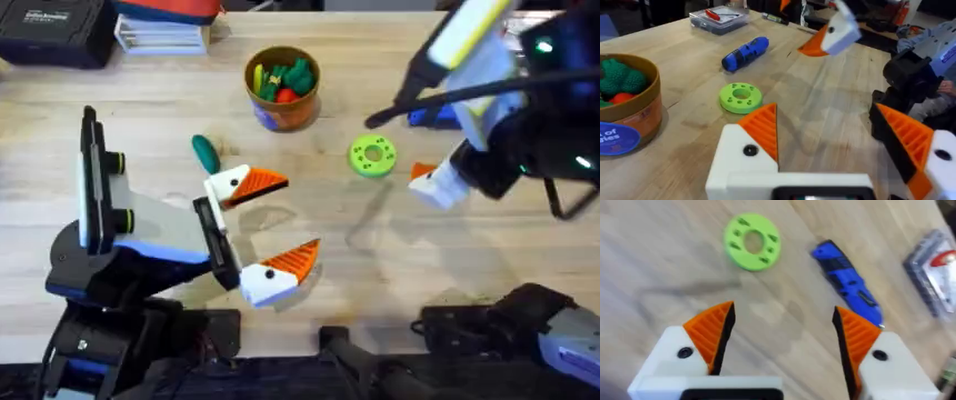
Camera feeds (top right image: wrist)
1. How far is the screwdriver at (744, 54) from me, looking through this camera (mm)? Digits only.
542
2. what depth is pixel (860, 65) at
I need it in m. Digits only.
0.711
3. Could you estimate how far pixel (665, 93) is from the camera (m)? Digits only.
0.416
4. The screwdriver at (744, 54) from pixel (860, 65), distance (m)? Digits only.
0.415
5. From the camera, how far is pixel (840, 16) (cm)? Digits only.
30.1
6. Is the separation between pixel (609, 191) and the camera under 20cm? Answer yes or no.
no
